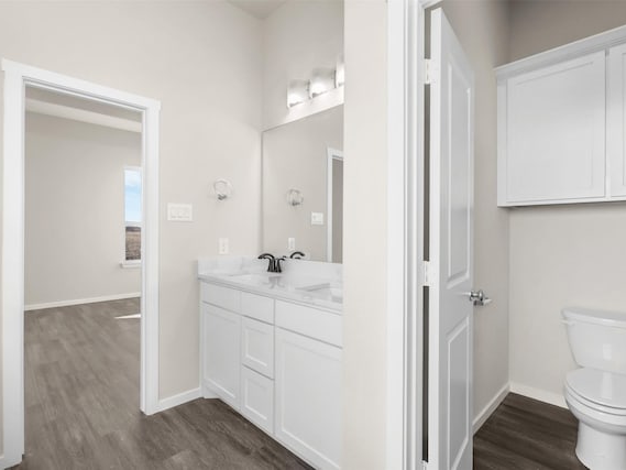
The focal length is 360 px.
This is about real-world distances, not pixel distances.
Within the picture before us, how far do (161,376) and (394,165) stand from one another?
208 cm

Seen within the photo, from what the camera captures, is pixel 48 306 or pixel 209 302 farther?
pixel 48 306

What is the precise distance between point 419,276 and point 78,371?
3.01 meters

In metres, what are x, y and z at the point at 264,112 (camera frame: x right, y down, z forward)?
(-0.39, -0.99, 2.94)

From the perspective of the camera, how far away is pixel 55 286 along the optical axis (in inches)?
205

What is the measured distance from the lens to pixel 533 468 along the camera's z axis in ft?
5.82

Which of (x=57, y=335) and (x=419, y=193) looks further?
(x=57, y=335)

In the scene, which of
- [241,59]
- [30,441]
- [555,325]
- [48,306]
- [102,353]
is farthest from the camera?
[48,306]

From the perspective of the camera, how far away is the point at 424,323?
1304mm

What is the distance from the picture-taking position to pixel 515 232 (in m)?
2.54

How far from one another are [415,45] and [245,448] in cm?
206

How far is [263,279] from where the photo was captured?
96.3 inches

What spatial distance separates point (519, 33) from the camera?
256 cm

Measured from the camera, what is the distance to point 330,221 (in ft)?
7.81

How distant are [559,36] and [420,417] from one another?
2599mm

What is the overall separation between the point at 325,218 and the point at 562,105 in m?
1.62

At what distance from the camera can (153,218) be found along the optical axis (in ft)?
7.63

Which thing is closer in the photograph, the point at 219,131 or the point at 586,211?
the point at 586,211

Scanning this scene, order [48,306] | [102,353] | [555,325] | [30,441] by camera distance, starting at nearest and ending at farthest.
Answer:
[30,441], [555,325], [102,353], [48,306]

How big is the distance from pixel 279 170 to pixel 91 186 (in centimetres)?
410

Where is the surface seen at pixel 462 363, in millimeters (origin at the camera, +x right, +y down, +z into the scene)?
(630, 542, 1499)

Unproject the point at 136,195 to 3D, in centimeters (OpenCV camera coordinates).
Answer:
(-292, -66, 604)

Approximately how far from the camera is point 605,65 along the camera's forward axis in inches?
78.5
